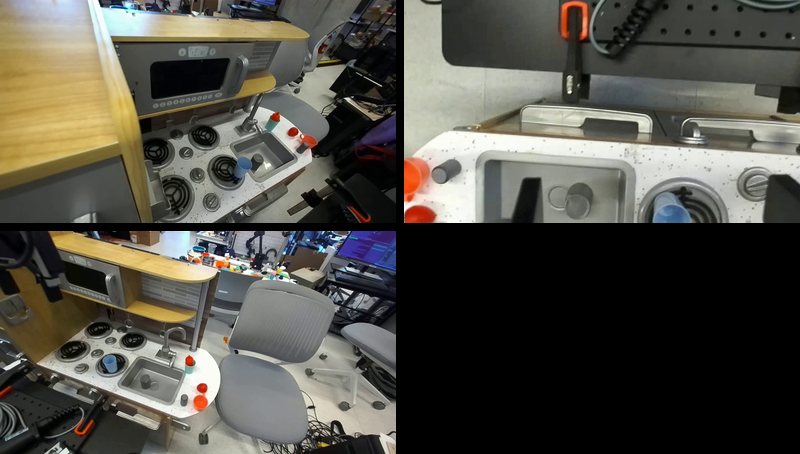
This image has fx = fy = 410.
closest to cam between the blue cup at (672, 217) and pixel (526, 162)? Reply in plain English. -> The blue cup at (672, 217) is in front.
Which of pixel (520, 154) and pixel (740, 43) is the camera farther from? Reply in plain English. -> That would be pixel (520, 154).
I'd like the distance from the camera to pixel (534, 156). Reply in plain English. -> Approximately 64.0 centimetres.
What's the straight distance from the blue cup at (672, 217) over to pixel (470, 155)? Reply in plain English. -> Straight line: 32.8 centimetres.
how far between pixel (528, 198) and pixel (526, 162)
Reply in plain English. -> About 52.5 centimetres, straight-line.
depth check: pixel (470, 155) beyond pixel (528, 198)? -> yes
